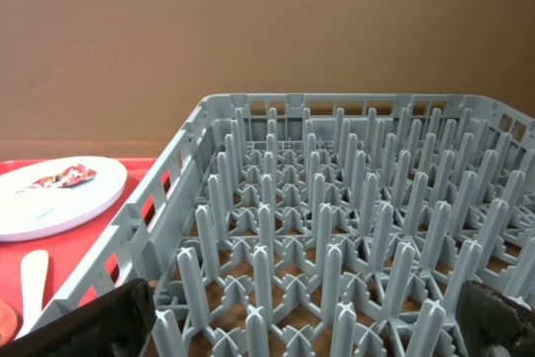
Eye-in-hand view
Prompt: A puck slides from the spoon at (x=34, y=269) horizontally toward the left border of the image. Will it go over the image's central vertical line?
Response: No

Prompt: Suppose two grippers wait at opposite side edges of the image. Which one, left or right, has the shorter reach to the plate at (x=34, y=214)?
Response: Left

